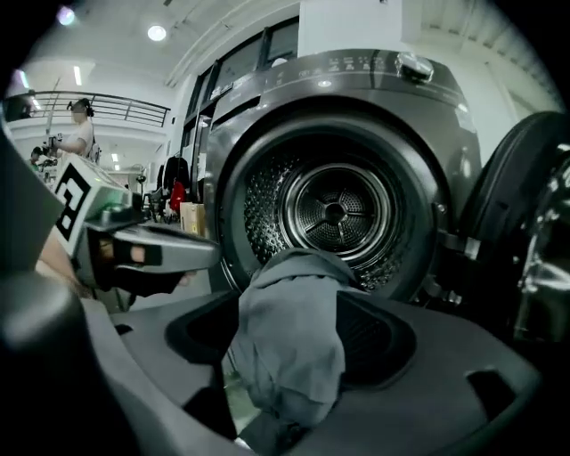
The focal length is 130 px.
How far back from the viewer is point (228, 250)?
1.091 ft

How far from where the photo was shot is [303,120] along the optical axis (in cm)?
19.0

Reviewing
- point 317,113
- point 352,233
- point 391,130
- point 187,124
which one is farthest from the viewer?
point 187,124

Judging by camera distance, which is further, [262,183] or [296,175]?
[296,175]

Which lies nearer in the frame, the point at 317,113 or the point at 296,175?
the point at 317,113

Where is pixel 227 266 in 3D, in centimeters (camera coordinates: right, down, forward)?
(-15.3, 10.5, 33.7)

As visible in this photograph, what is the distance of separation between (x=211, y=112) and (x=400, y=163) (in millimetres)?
3521

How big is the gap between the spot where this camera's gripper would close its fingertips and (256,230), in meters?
0.493

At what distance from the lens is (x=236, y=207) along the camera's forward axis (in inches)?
12.57

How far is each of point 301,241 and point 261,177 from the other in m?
0.388

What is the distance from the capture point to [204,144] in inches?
89.82

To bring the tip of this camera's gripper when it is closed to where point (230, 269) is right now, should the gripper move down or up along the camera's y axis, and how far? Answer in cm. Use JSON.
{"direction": "down", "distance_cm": 5.9}

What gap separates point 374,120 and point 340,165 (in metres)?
0.463

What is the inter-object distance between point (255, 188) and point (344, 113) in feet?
1.418

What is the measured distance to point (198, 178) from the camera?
8.108 ft

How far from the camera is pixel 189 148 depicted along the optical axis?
101.81 inches

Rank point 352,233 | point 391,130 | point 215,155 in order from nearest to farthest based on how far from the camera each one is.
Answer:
point 391,130 → point 215,155 → point 352,233

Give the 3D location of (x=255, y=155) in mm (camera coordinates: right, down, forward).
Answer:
(-60, -147, 252)

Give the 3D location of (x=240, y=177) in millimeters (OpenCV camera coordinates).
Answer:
(-97, -111, 280)

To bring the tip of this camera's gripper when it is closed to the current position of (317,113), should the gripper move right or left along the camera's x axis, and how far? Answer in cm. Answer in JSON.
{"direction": "right", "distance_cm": 6.0}

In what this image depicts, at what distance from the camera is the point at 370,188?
537 mm

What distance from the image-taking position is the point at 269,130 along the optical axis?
0.727ft

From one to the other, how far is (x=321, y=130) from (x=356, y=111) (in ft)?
0.203

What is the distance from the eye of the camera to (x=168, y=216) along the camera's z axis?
2320mm

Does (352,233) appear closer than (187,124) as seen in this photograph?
Yes

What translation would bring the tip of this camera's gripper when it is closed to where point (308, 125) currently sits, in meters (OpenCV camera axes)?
(0.047, -0.222, 0.083)

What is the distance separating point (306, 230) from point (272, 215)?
0.200 metres
